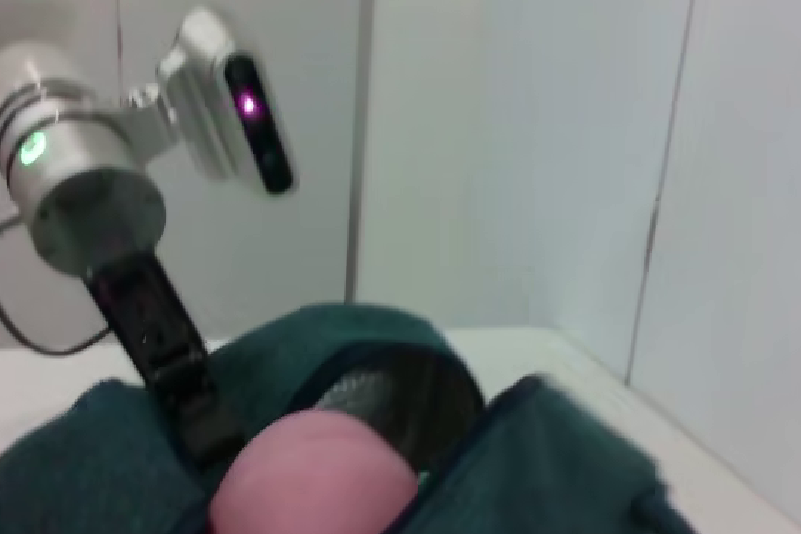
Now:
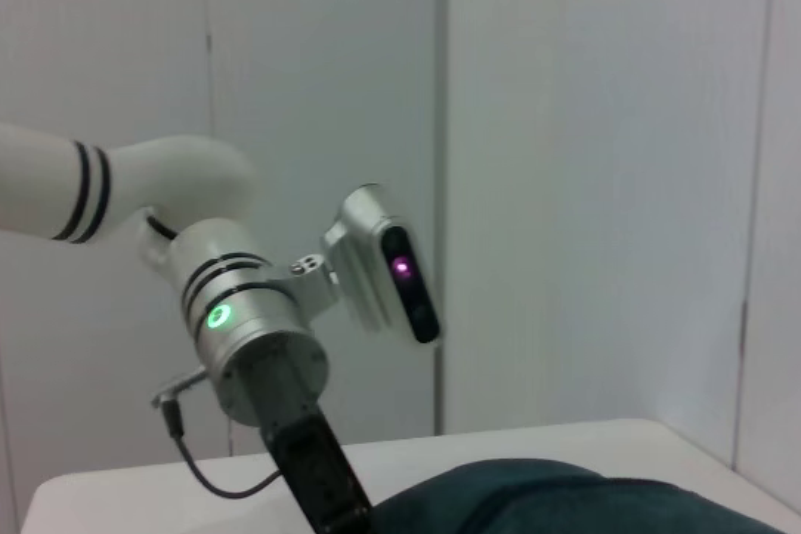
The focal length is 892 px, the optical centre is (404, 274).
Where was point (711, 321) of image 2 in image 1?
[619, 231]
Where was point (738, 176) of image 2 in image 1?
[660, 77]
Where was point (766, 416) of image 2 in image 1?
[664, 331]
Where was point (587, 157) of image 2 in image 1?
[509, 48]
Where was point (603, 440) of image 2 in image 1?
[500, 347]
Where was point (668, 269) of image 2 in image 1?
[581, 174]
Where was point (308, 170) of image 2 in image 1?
hidden
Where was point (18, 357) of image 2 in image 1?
out of view
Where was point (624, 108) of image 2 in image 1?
out of view
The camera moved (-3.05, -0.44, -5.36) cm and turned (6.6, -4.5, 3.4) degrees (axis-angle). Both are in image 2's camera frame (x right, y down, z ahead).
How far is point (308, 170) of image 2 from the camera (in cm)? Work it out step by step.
Match in image 1: hidden, so can't triangulate
Depth by eye ≈ 137.5 cm
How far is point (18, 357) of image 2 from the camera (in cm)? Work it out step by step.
Match in image 1: out of view, so can't triangulate
Depth by eye ≈ 145.6 cm
